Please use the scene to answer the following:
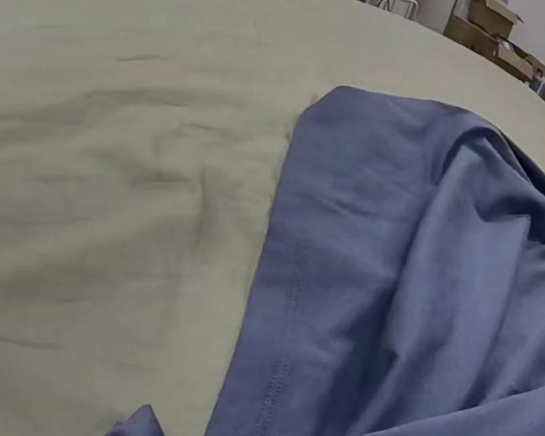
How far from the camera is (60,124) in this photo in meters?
0.208

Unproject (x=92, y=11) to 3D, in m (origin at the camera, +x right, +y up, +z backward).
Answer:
(-0.207, 0.286, -0.428)

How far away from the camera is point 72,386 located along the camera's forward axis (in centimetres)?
10.3

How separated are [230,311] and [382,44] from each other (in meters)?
0.633

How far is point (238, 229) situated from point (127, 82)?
164mm

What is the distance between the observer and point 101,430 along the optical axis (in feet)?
0.317

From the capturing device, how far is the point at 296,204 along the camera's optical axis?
0.213m

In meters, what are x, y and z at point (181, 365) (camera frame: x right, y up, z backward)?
(-0.031, -0.052, -0.125)

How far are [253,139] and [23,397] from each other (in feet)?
0.646

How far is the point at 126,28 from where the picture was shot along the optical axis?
37.9 centimetres

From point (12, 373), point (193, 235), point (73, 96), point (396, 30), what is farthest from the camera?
point (396, 30)

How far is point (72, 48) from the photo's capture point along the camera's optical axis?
31.2 cm

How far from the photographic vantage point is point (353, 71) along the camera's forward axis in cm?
43.3

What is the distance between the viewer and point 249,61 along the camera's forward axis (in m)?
0.361

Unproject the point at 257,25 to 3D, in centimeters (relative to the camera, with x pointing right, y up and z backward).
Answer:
(-0.3, 26.0, -49.1)

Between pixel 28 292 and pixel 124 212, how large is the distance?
2.35 inches

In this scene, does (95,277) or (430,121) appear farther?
(430,121)

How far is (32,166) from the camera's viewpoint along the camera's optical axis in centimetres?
17.5

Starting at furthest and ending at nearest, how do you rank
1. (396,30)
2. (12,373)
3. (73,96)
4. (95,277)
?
(396,30) > (73,96) > (95,277) > (12,373)

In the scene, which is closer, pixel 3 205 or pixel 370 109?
pixel 3 205

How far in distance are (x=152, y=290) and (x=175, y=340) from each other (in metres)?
0.023

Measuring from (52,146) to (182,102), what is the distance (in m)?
0.100

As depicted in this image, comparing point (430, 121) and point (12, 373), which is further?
point (430, 121)
